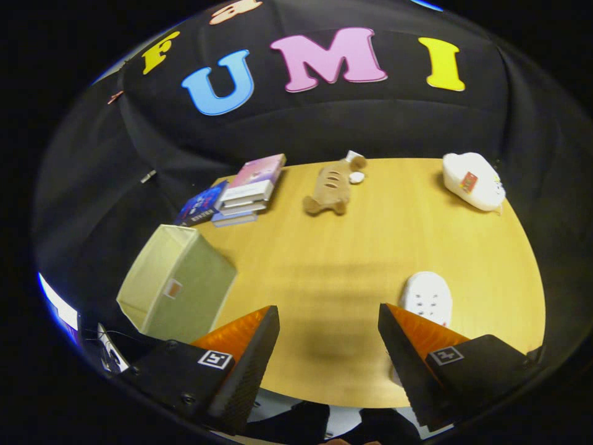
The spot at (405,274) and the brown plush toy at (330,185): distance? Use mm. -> 315 mm
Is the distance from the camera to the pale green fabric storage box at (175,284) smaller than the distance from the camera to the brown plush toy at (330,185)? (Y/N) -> Y
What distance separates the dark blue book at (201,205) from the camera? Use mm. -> 706 mm
